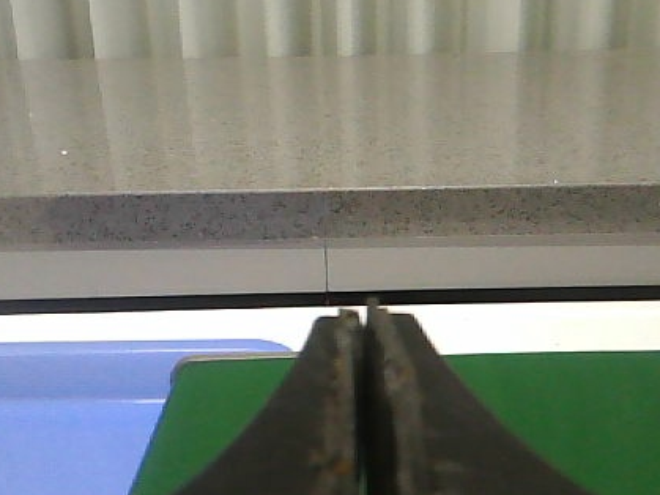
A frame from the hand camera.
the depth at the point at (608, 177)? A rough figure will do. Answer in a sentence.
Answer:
The point at (608, 177) appears at a camera distance of 56cm.
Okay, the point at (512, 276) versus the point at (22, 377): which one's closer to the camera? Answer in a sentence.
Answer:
From the camera's viewpoint, the closer of the point at (512, 276) and the point at (22, 377) is the point at (22, 377).
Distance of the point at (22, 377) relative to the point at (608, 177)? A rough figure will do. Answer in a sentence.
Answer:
The estimated distance from the point at (22, 377) to the point at (608, 177) is 42cm.
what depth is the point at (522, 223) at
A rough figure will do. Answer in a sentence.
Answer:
From the look of it, the point at (522, 223) is 56cm from the camera.
